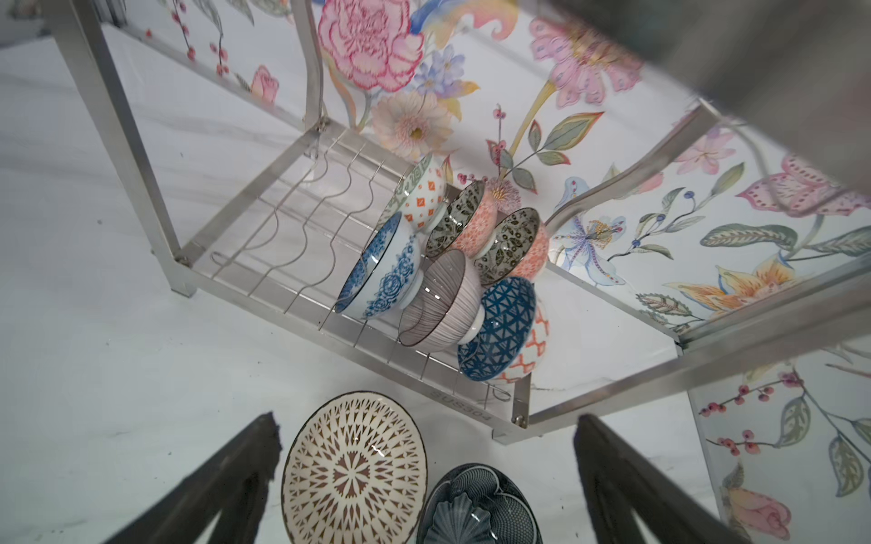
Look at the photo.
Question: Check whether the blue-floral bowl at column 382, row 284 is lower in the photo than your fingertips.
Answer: No.

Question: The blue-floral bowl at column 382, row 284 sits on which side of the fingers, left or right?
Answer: Left.

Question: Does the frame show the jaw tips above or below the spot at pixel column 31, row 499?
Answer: Above.

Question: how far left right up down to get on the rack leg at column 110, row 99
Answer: 17.1 centimeters to the left / 8.5 centimeters up.

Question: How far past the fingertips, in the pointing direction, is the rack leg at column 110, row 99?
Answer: 12.6 centimeters.

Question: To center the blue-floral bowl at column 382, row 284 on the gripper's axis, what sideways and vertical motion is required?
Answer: 3.4 centimeters to the left / 5.4 centimeters down.

